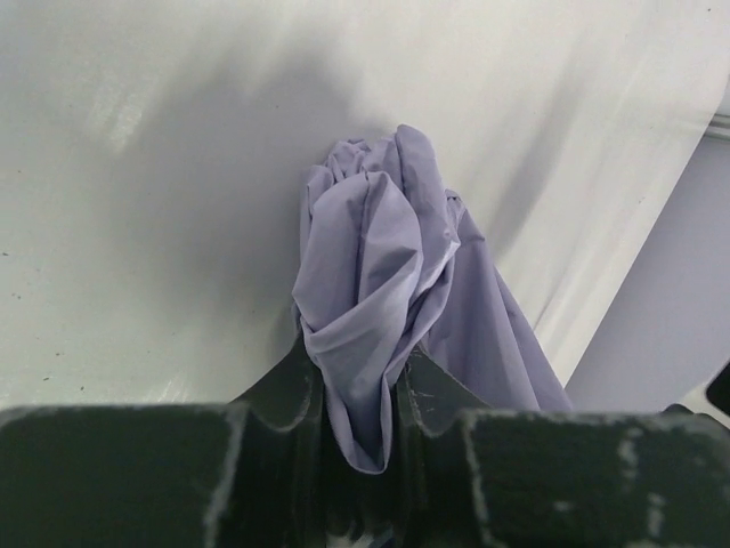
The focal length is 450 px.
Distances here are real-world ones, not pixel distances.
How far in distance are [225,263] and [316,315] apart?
3.1cm

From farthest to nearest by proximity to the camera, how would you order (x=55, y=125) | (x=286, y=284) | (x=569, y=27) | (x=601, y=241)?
(x=601, y=241) → (x=569, y=27) → (x=286, y=284) → (x=55, y=125)

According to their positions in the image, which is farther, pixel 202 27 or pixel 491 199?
pixel 491 199

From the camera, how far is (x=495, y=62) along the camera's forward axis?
17.3cm

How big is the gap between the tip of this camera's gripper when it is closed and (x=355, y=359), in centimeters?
5.1

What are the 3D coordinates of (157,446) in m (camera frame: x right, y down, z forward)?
(-0.016, 0.014, 0.034)

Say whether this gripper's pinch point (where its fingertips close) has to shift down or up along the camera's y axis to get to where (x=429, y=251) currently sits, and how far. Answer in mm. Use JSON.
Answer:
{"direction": "up", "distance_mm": 23}

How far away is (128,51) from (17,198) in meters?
0.033

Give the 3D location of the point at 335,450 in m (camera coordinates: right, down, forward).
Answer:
(-0.007, 0.038, 0.096)

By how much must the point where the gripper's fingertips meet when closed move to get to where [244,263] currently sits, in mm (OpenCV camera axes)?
(-32, -20, -27)

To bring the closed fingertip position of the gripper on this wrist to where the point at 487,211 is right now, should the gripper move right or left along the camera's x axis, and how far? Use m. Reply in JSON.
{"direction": "right", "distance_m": 0.062}

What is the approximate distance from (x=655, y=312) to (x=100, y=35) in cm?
80.2

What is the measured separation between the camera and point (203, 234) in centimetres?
10.9

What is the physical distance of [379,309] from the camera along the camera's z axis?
9.8cm

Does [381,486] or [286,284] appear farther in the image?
[286,284]

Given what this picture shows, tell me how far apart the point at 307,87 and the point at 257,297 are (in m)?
0.060

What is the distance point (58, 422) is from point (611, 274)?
622 mm

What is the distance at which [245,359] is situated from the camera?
137mm

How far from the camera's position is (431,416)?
73 millimetres

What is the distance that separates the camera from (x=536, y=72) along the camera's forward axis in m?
0.202

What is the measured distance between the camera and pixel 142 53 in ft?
0.275

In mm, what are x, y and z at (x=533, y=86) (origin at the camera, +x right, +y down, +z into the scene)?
(76, -86, 204)

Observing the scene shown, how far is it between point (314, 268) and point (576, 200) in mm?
278

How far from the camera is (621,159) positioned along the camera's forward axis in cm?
36.9

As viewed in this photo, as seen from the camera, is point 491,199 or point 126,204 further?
point 491,199

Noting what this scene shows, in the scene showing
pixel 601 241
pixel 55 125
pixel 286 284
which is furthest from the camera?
pixel 601 241

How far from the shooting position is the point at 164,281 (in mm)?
107
